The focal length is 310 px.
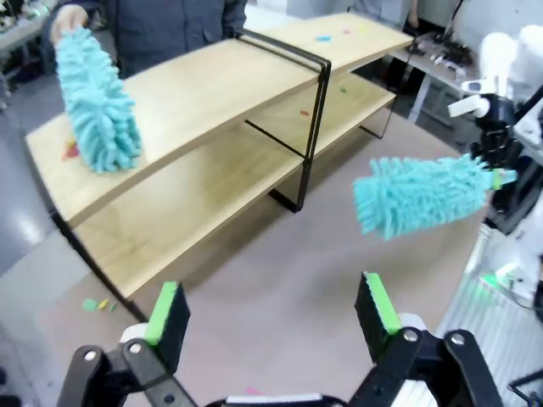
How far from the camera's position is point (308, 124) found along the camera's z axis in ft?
2.127

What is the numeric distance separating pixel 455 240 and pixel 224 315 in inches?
22.67

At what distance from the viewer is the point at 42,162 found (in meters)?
0.291

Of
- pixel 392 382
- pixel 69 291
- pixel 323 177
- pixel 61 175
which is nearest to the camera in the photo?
pixel 392 382

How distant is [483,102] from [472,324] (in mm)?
580

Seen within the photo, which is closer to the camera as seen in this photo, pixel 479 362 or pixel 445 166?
pixel 479 362

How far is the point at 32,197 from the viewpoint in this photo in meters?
1.604

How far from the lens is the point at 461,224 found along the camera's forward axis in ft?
2.325

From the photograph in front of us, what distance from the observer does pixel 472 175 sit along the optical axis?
1.410ft

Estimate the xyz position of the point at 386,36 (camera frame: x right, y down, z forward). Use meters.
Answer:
(0.266, -0.397, 0.601)

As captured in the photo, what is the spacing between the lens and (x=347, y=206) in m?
0.720

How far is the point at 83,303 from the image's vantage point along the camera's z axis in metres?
0.520

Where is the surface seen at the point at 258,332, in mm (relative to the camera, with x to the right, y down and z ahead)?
(-23, 224, 523)

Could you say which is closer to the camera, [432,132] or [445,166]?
[445,166]

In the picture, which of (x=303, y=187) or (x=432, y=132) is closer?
(x=303, y=187)

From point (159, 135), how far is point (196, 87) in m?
0.106

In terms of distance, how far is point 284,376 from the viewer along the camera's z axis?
0.474 metres

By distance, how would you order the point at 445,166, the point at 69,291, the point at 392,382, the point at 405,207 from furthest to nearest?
the point at 69,291, the point at 445,166, the point at 405,207, the point at 392,382

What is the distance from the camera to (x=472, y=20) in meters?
2.280

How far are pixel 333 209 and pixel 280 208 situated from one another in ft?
0.415

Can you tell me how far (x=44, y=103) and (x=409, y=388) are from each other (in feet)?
10.995

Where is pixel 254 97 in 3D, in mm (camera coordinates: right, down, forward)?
(-22, -143, 380)

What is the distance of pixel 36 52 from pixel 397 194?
3.846 meters
